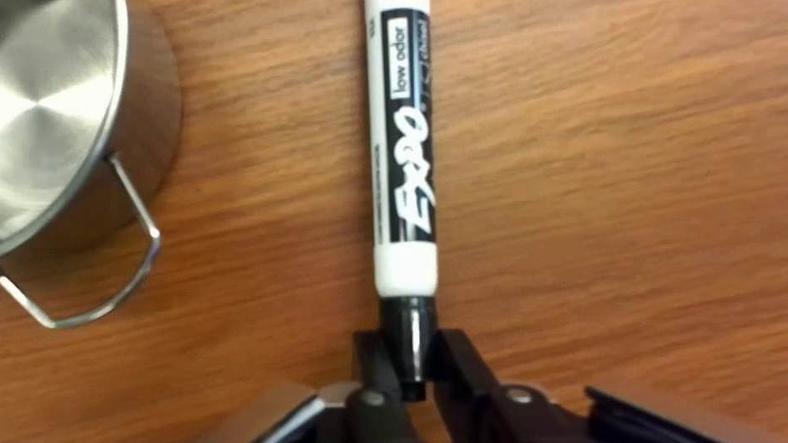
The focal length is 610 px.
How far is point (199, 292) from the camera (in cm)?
19.9
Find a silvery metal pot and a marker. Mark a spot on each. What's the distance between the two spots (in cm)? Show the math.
Silvery metal pot: pixel (30, 68), depth: about 18.6 cm
Marker: pixel (414, 316), depth: about 16.7 cm
Gap in the image plane: about 13.6 cm
Depth gap = 18.6 - 16.7 = 1.9 cm
Total distance = sqrt(gap in the image plane^2 + depth gap^2) = sqrt(13.6^2 + 1.9^2) = 13.7 cm
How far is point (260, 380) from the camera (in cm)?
20.3
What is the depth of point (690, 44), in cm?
19.2
